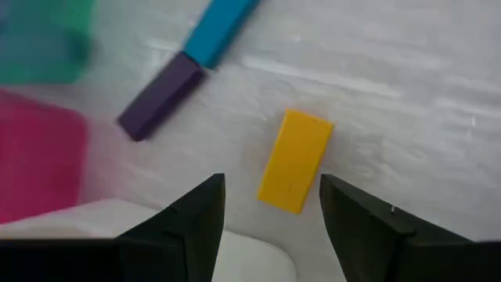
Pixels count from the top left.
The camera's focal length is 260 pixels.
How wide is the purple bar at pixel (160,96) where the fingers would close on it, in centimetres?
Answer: 2.7 centimetres
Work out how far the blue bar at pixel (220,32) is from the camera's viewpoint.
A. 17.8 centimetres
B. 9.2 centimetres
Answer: A
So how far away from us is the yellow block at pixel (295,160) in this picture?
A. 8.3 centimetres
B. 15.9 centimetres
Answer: B
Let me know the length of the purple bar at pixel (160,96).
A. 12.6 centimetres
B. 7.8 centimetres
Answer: B
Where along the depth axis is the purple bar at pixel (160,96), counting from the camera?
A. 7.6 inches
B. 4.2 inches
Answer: A
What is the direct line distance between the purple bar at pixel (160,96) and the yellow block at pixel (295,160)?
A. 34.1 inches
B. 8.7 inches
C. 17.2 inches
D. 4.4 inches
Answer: D
